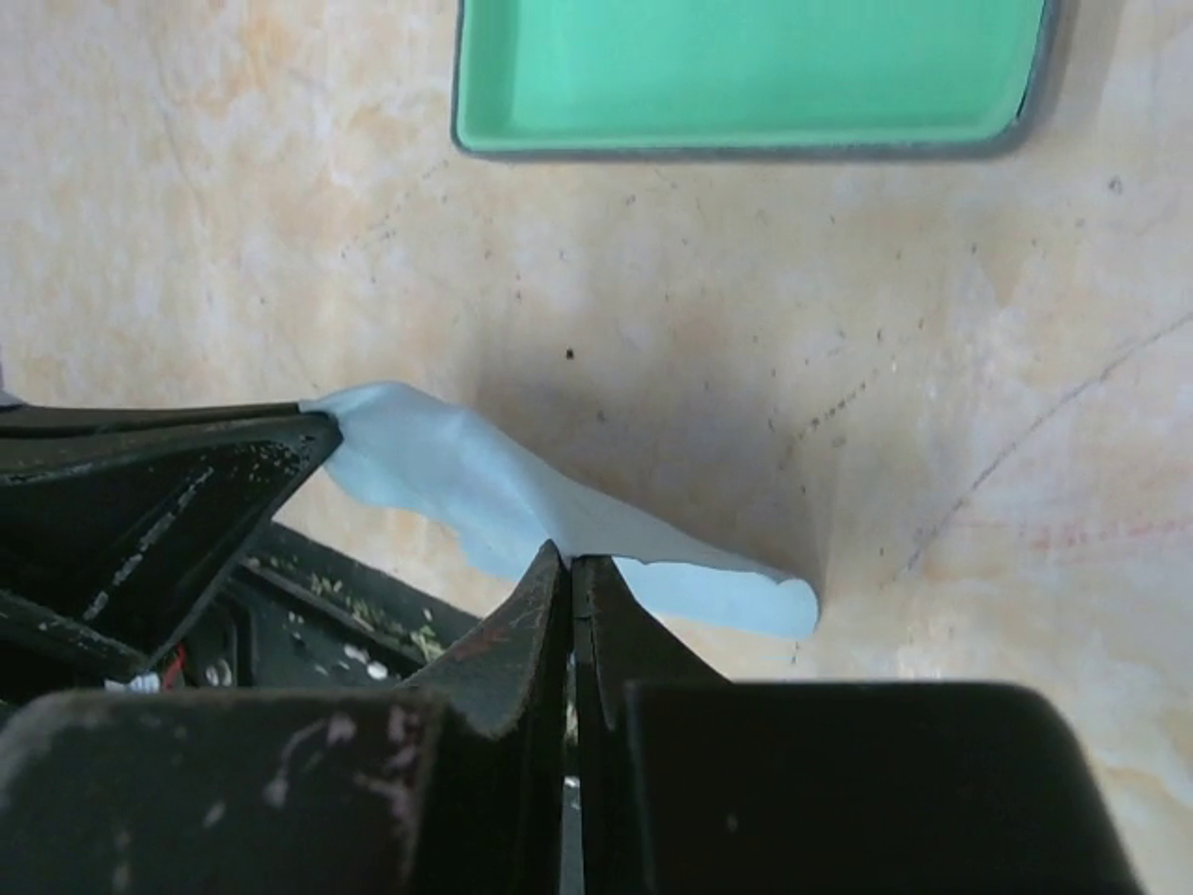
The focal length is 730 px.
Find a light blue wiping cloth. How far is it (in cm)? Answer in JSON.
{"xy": [416, 452], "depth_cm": 19.4}
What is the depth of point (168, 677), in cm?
40.4
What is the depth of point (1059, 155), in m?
0.151
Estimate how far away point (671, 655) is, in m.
0.088
